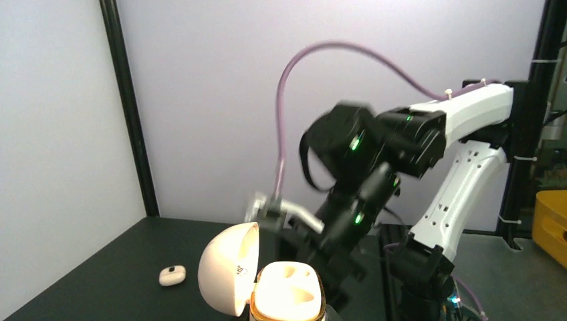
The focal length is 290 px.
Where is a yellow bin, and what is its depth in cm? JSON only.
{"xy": [549, 217], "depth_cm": 61.5}
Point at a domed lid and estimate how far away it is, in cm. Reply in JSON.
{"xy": [229, 257], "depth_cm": 10.0}
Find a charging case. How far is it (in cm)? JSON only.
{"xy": [284, 297], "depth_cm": 9.8}
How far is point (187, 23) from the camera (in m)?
0.754
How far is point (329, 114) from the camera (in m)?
0.298
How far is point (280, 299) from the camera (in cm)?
9.6
